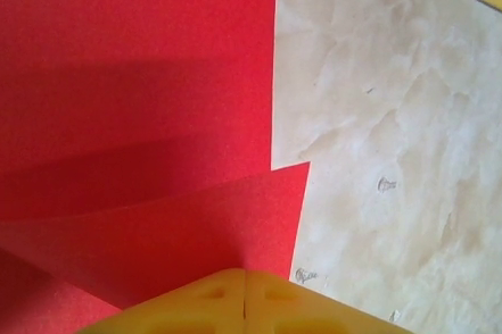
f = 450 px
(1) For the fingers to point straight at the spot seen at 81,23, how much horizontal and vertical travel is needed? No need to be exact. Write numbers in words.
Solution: Left by one inch, up by two inches
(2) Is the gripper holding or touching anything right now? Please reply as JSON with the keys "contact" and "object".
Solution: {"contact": "unclear", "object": "a thin sheet with a raised flap, right by the fingertips"}
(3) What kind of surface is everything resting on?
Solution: A cream and beige marble-patterned surface
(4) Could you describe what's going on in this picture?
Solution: A red, paper-like sheet fills the left side of the view, with a flap of it folded or lifted up near the middle. Beside it is a pale, mottled surface with a few small dark marks. Two yellow gripper fingers meet at the bottom edge, close to the flap.
